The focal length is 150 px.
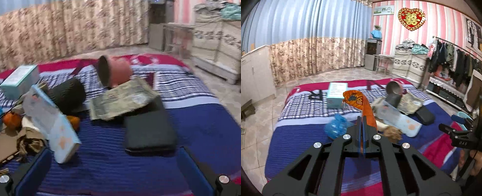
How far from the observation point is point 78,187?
6.21 inches

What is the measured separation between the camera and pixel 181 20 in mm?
2352

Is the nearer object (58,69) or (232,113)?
(58,69)

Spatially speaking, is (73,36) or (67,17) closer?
(67,17)

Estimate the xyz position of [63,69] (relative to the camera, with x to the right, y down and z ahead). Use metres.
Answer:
(-0.176, -0.091, 0.442)

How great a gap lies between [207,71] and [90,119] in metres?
2.062

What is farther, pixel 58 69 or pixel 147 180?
pixel 58 69

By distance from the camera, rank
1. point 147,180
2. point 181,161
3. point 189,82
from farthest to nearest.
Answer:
point 189,82
point 147,180
point 181,161

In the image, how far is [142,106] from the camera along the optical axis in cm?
25.4

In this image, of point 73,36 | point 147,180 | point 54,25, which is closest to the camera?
point 147,180

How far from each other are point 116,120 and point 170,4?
2.784 metres

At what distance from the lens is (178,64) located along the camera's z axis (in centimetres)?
47.2

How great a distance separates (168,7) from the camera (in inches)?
88.94

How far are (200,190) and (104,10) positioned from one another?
8.904ft

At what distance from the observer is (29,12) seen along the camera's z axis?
1.642 metres

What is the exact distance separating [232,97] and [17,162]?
1.767 metres

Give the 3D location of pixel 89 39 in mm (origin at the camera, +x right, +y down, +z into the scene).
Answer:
(-520, -999, 2422)

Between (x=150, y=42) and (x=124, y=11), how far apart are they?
0.788 meters

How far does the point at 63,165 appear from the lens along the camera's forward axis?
0.594ft

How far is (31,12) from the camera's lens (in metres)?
1.662

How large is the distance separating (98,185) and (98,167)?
2.7cm

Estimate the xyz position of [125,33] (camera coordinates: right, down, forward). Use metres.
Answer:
(0.110, -1.206, 2.674)

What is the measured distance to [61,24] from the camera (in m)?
2.018
